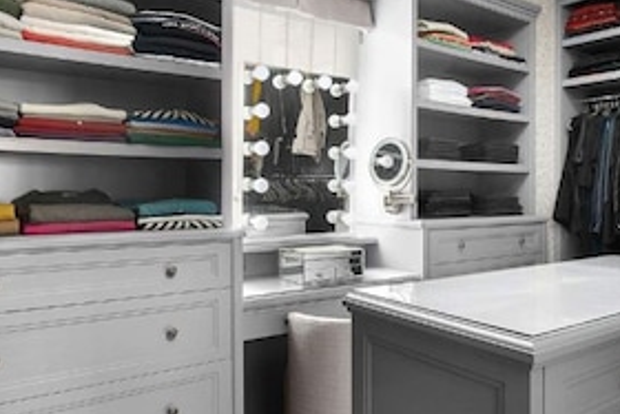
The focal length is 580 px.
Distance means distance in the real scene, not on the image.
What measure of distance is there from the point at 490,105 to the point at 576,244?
40.9 inches

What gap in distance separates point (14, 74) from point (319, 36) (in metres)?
1.42

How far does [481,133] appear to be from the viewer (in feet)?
11.7

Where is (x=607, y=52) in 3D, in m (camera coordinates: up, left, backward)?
(0.98, -1.88, -3.44)

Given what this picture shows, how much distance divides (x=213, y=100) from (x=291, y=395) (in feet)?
3.85

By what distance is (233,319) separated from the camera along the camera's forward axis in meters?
2.17

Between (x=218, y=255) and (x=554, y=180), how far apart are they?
228cm

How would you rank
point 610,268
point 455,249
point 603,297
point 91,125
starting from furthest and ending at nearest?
point 455,249 > point 91,125 > point 610,268 > point 603,297

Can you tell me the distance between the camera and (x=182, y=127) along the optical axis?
2.15 metres

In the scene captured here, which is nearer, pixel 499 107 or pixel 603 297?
pixel 603 297

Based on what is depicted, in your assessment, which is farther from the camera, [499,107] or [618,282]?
[499,107]

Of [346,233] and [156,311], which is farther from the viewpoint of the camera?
[346,233]

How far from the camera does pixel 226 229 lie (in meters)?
2.16

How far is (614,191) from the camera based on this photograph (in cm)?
304

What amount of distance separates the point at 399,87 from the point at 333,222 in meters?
0.78

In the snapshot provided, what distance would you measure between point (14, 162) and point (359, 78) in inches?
67.7

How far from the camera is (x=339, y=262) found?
2.63 meters

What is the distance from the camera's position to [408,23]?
9.40 ft

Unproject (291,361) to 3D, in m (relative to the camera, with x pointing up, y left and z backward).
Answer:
(-0.59, 0.06, -2.30)

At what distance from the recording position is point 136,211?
2081 mm

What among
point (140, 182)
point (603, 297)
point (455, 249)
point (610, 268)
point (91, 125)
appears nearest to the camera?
point (603, 297)

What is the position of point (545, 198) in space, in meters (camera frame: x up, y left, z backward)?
(0.06, -1.45, -3.42)

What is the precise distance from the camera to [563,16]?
345 centimetres
